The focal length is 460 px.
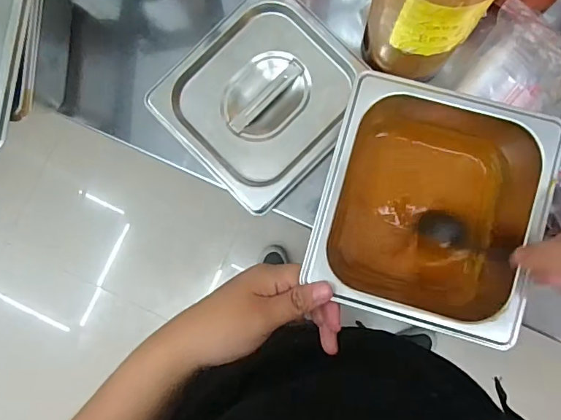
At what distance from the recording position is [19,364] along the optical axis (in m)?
1.659

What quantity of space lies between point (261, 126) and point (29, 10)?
214 mm

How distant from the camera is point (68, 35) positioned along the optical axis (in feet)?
1.497

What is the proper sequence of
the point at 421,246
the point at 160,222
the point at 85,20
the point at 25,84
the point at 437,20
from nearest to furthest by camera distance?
the point at 437,20
the point at 25,84
the point at 421,246
the point at 85,20
the point at 160,222

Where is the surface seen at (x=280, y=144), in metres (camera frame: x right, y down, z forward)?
(0.000, -0.064, 0.439)

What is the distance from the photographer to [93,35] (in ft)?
1.591

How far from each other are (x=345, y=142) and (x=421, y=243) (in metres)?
0.134

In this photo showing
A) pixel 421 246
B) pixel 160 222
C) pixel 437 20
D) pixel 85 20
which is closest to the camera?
pixel 437 20

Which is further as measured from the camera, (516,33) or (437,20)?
(516,33)

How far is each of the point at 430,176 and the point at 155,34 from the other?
336 millimetres

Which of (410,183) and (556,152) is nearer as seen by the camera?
(556,152)

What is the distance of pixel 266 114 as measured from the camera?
1.464ft

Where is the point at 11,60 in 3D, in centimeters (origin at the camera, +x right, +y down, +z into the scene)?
(-21.1, -11.9, 36.3)

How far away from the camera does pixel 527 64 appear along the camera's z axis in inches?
16.33

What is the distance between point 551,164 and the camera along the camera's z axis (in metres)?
0.329

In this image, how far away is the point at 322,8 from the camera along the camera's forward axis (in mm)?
537

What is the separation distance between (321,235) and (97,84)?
1.071ft

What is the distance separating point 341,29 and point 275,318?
0.375 meters

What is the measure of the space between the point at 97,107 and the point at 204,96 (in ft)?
0.514

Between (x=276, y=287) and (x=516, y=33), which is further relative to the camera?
(x=516, y=33)

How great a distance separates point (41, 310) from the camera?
1756 mm

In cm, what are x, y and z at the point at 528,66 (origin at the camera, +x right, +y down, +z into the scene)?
(23.0, -13.3, 41.4)

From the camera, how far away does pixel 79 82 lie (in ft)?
1.617
